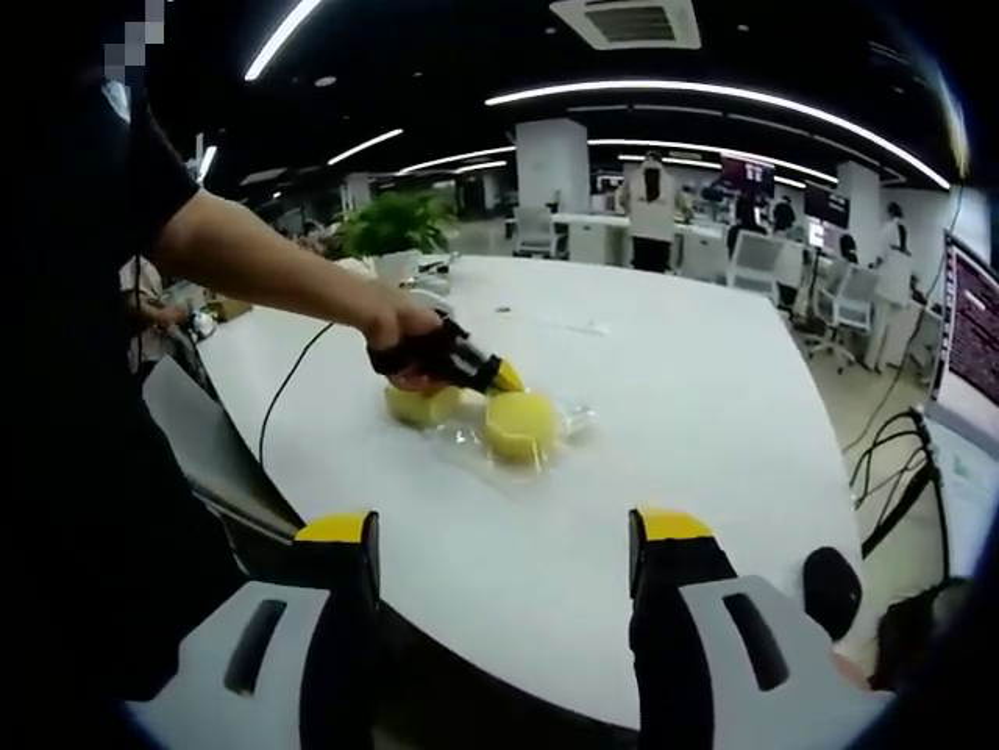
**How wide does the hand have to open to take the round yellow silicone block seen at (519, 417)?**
About 0.073 m.

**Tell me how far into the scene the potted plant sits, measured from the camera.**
About 0.877 m.

